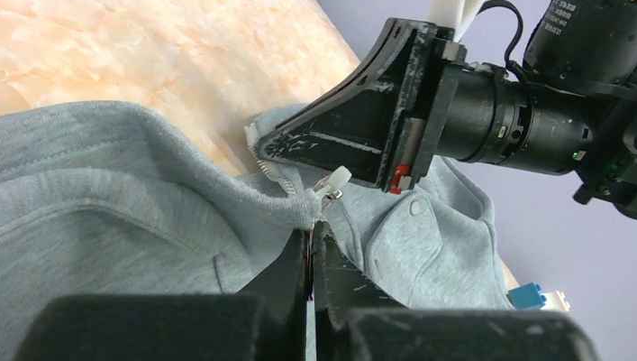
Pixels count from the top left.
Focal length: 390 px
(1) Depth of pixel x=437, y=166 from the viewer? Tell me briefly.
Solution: Maybe 52.3 cm.
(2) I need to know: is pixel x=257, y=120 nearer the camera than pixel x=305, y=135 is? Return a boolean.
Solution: false
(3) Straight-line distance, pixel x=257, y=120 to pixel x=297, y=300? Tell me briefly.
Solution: Just about 23.5 cm.
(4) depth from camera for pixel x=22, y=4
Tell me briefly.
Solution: I'd say 20.2 cm.
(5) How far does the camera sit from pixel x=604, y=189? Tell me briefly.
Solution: Maybe 23.7 cm.
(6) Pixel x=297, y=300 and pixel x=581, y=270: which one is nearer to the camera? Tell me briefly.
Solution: Pixel x=297, y=300 is closest.
